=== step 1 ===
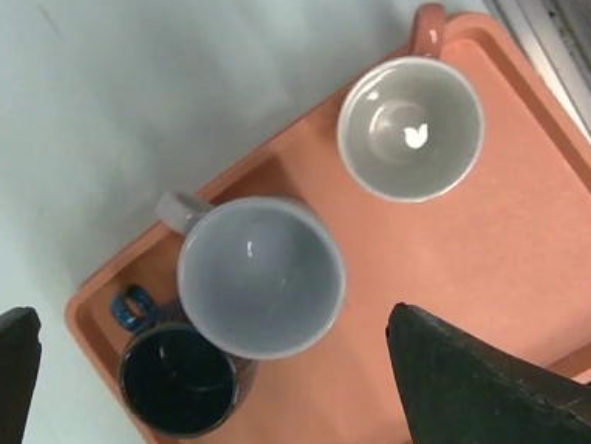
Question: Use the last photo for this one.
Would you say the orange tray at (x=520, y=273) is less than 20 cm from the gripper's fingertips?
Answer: No

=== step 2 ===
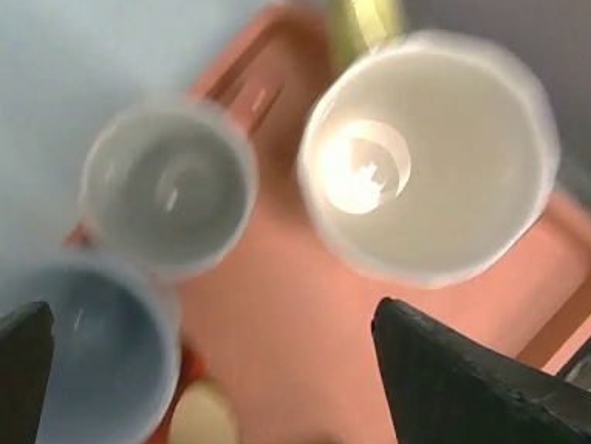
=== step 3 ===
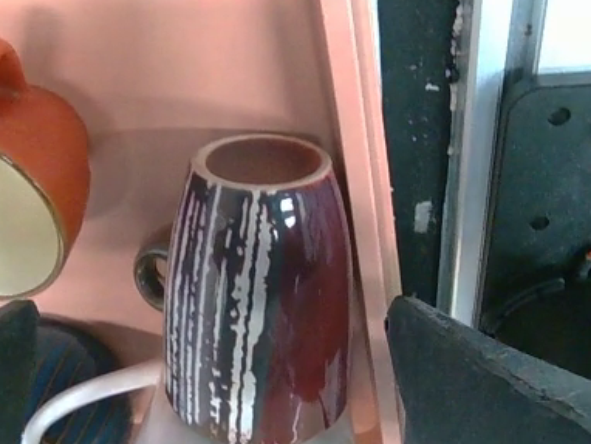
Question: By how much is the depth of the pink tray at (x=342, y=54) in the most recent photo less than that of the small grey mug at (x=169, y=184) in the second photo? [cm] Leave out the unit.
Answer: 12.8

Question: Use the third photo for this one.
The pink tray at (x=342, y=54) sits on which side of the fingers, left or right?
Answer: right

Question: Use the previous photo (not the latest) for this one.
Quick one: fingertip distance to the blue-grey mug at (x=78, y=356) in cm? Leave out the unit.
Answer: 12.9

